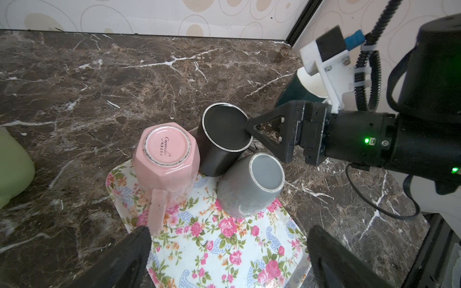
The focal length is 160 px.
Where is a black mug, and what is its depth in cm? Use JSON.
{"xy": [224, 127], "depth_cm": 23.2}
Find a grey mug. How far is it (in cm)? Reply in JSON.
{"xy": [249, 186], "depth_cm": 20.6}
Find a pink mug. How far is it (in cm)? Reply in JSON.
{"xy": [166, 147], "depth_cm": 17.5}
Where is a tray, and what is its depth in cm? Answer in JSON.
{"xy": [224, 249], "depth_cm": 24.5}
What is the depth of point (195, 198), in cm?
26.5
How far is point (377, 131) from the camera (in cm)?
15.8
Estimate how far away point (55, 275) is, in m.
0.18
